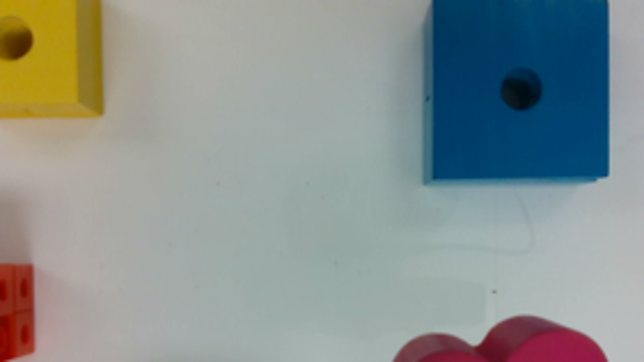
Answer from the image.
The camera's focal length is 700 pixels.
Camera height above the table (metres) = 0.30
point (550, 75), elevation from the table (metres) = 0.03
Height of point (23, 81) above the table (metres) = 0.03
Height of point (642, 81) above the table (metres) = 0.00
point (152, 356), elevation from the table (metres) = 0.00
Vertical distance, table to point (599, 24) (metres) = 0.03
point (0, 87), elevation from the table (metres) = 0.03
